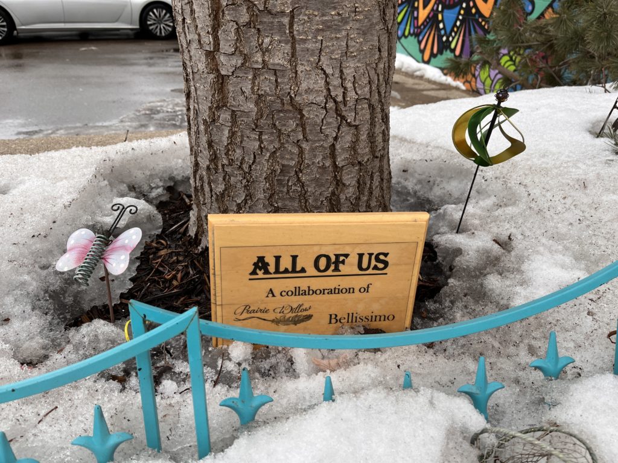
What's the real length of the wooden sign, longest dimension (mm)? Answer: 291 millimetres.
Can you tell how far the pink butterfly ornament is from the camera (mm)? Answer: 1124 millimetres.
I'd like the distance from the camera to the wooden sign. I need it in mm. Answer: 1099 millimetres.
